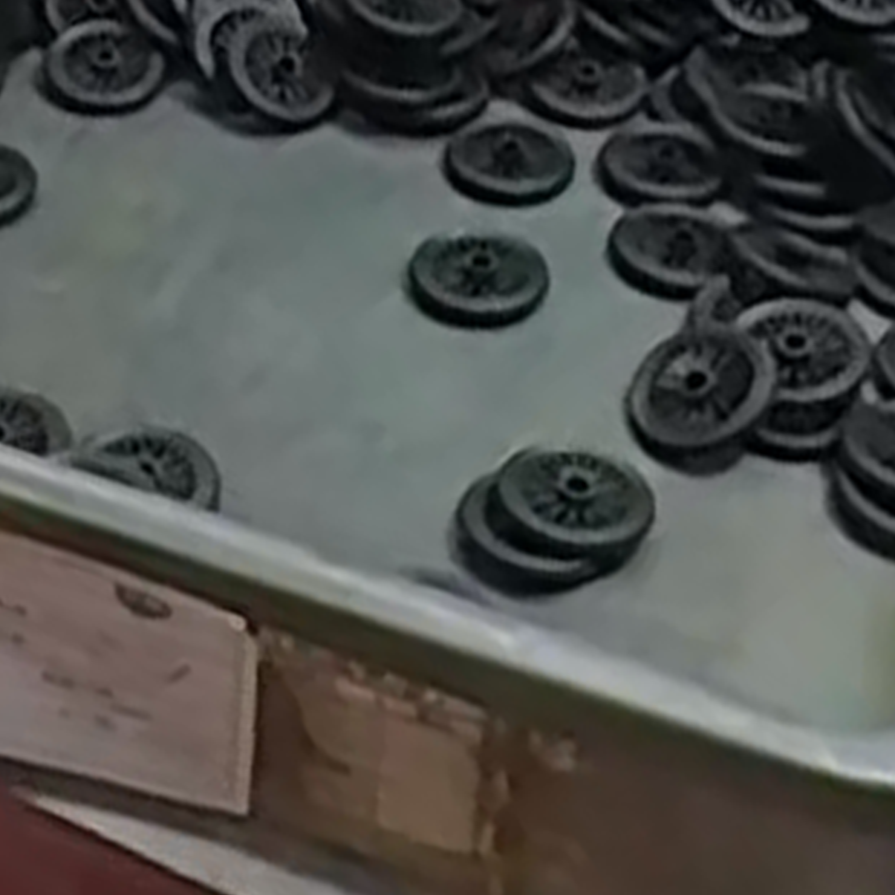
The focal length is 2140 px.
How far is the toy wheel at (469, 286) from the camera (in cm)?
60.4
